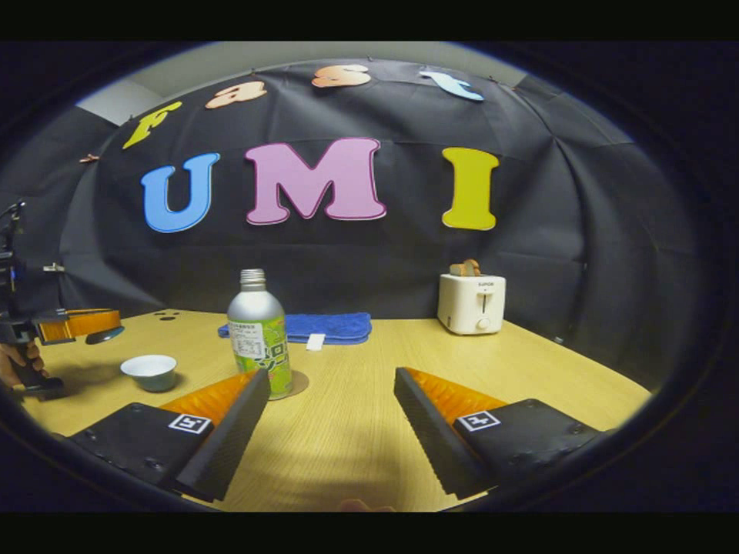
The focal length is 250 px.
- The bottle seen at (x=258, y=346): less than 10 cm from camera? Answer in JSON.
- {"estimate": false}
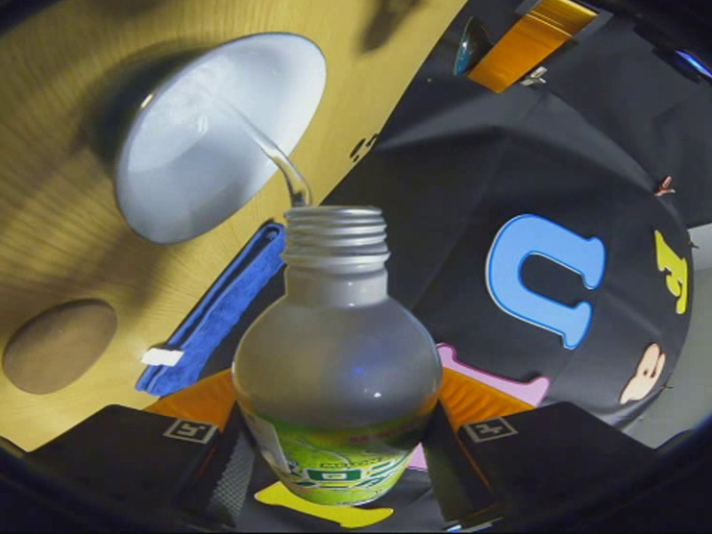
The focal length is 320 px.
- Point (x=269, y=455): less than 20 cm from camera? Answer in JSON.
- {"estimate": true}
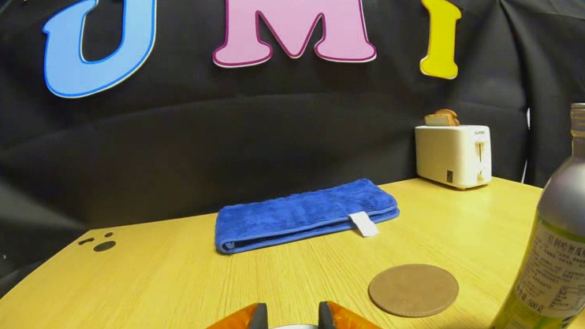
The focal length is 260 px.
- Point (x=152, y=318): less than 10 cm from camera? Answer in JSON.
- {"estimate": false}
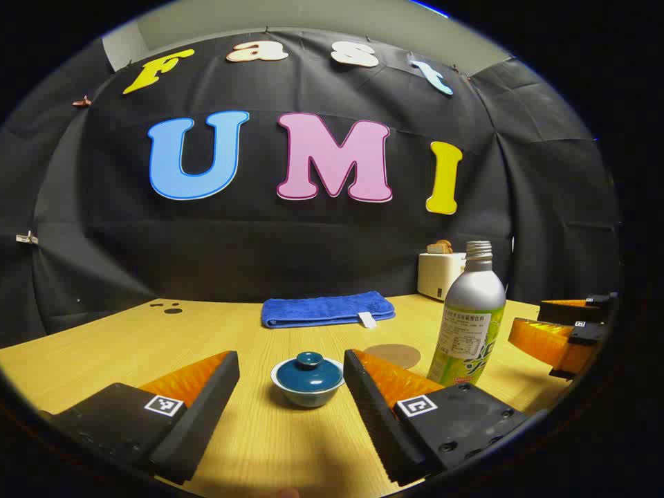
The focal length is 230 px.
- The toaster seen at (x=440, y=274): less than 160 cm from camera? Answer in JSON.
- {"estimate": true}
